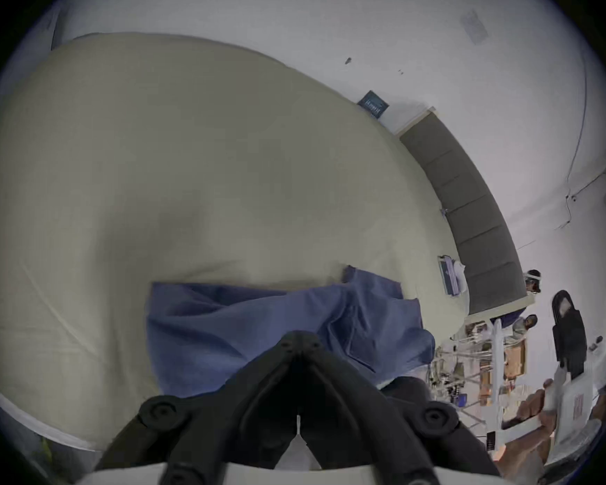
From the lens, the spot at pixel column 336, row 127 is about fifty-four centimetres away.
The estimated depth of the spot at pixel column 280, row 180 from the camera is thirty-one centimetres.
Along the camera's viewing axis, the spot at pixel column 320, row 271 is twenty-eight centimetres out.
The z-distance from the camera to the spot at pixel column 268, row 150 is thirty-two centimetres.
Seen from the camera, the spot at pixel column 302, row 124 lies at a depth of forty-three centimetres.
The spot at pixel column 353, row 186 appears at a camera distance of forty-three centimetres.
